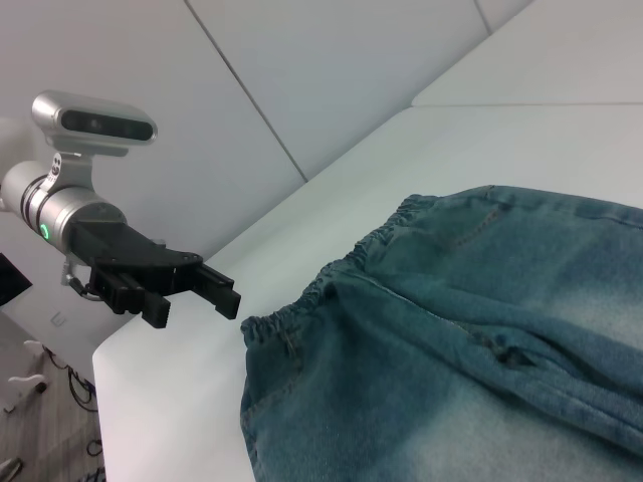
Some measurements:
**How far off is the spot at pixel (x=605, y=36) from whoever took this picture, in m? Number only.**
0.734

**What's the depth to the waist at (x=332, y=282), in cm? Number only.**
52.7

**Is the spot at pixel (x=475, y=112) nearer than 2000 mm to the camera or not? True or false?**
true

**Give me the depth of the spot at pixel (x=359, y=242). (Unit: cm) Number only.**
57.7

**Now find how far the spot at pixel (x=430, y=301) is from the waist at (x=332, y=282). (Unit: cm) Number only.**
11.7

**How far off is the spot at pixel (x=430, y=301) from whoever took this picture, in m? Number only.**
0.434

